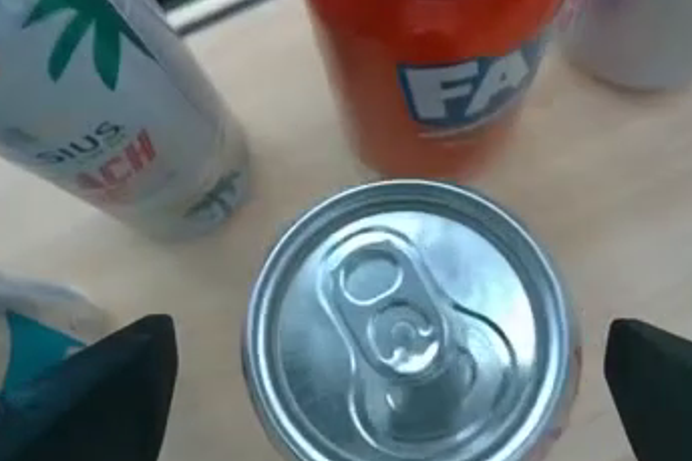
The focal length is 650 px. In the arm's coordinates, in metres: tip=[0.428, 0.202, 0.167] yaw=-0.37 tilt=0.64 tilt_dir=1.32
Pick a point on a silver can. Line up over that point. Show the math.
Silver can: pixel (409, 337)
Where the gripper would land: (394, 345)
Gap right in the picture ≈ 0.003 m
Gap up in the picture ≈ 0.001 m
Picture right, in the arm's axes = (cos(yaw), sin(yaw)) = (cos(-0.37), sin(-0.37)) = (0.932, -0.362)
Picture up, in the arm's axes = (-sin(yaw), cos(yaw)) = (0.362, 0.932)
Move = gap right × picture right + gap up × picture up = 0.003 × (0.932, -0.362) + 0.001 × (0.362, 0.932) = (0.003, 0.000) m
Goal = tip + move = (0.428, 0.202) + (0.003, 0.000) = (0.431, 0.202) m
Distance to move = √(0.003² + 0.000²) = 0.003 m
Lined up already (within 0.02 m)? 0.003 < 0.02, so yes
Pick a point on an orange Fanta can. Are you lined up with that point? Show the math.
Orange Fanta can: pixel (439, 13)
Where the gripper would land: (394, 345)
Gap right in the picture ≈ 0.011 m
Gap up in the picture ≈ 0.065 m
Picture right, in the arm's axes = (cos(yaw), sin(yaw)) = (cos(-0.37), sin(-0.37)) = (0.932, -0.362)
Picture up, in the arm's axes = (-sin(yaw), cos(yaw)) = (0.362, 0.932)
Move = gap right × picture right + gap up × picture up = 0.011 × (0.932, -0.362) + 0.065 × (0.362, 0.932) = (0.034, 0.057) m
Goal = tip + move = (0.428, 0.202) + (0.034, 0.057) = (0.462, 0.259) m
Distance to move = √(0.034² + 0.057²) = 0.066 m
Lined up (within 0.02 m)? 0.066 ≥ 0.02, so no
